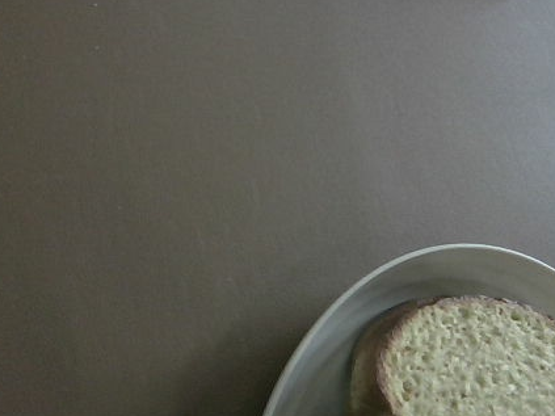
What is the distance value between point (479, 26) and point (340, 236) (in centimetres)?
14.8

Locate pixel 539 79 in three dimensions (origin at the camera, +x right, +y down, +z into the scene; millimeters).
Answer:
(143, -70, 320)

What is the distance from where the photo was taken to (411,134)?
27.8 centimetres

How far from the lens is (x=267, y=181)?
0.802 feet

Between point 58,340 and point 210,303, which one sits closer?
point 58,340

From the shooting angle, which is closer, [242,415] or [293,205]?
[242,415]

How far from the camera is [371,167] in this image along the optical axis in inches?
10.43

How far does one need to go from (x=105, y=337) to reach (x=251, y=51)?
5.01 inches

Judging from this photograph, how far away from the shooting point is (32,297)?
0.204 metres

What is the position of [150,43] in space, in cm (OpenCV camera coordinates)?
(-5.0, -6.4, 24.0)

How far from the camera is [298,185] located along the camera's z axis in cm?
24.9

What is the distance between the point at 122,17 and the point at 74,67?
2.9 centimetres

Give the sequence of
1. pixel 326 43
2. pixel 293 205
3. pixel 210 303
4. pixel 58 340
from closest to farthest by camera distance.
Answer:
pixel 58 340 → pixel 210 303 → pixel 293 205 → pixel 326 43

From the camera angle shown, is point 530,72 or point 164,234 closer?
point 164,234

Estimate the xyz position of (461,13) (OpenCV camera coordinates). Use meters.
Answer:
(0.096, -0.102, 0.310)

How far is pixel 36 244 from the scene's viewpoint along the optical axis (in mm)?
208

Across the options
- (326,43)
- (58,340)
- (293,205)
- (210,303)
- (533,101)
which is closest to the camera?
(58,340)

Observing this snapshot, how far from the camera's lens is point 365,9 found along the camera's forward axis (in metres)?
0.286

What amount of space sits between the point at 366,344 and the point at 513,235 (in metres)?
0.121

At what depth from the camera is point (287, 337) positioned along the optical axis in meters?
0.232

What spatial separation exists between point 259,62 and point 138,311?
4.44 inches

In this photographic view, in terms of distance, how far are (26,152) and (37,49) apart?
0.130 feet

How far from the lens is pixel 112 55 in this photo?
0.233m
